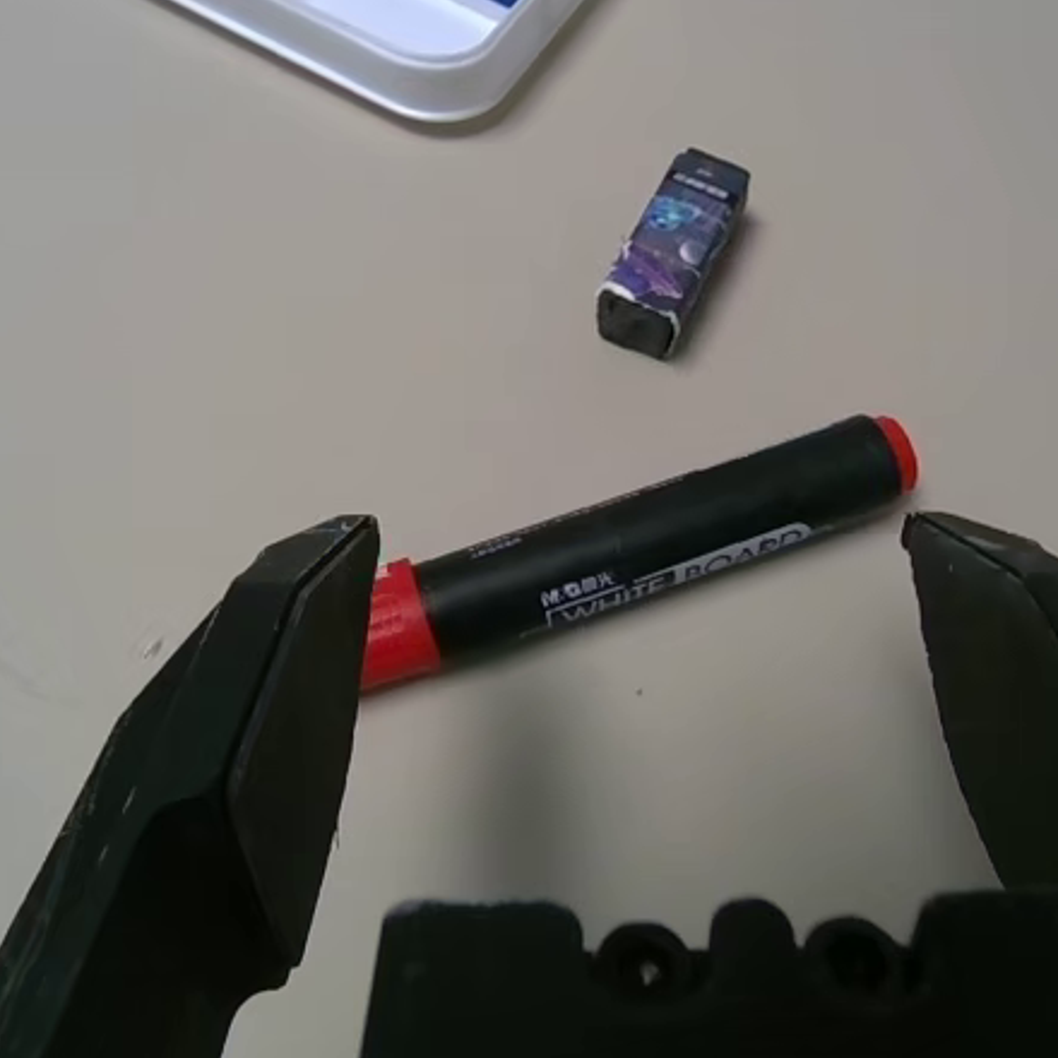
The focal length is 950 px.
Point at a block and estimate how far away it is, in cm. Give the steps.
Position in the image: (672, 253)
Edges: (633, 233), (712, 273)
Size in the image = √((712 - 633)² + (273 - 233)²) = 89 px
Actual size ≈ 1.8 cm
Distance = focal length · actual size / size in the image = 950 · 1.8 / 89 = 19.2 cm
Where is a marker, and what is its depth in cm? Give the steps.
Position in the image: (636, 554)
Edges: (616, 499), (648, 600)
Size in the image = √((648 - 616)² + (600 - 499)²) = 106 px
Actual size ≈ 1.8 cm
Distance = focal length · actual size / size in the image = 950 · 1.8 / 106 = 16.1 cm
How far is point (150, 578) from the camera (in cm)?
17.0
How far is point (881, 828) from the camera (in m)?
0.159
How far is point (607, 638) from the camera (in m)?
0.169
